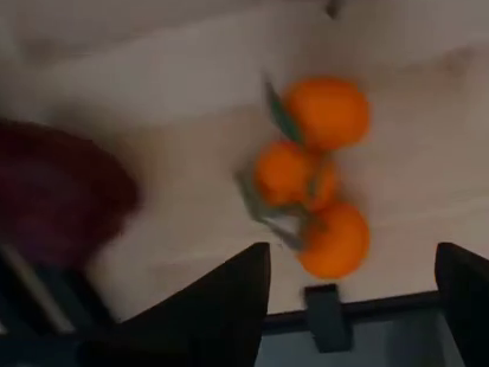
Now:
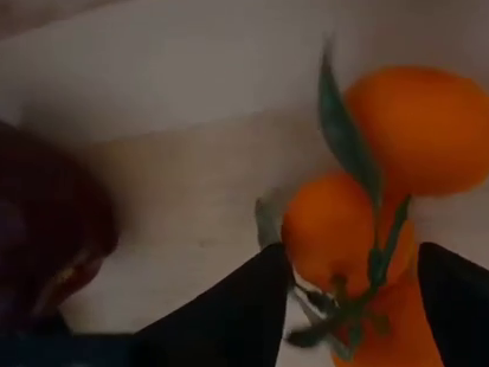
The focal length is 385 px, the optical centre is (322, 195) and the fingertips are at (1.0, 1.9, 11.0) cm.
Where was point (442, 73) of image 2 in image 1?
[335, 81]
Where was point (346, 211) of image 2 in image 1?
[293, 162]
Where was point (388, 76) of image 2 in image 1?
[306, 86]
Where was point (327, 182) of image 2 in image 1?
[279, 147]
